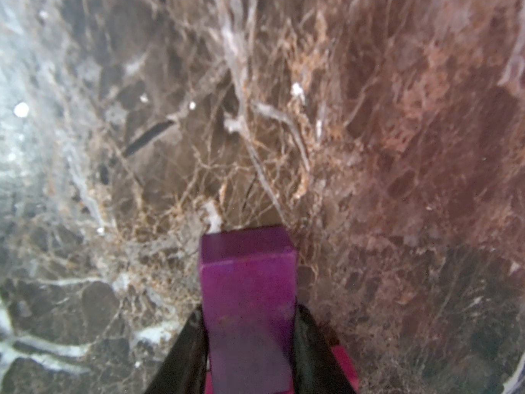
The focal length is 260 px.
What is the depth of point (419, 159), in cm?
8.9
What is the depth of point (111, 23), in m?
0.061
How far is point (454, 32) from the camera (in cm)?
7.6
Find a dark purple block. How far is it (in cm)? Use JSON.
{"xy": [246, 260], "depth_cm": 7.5}
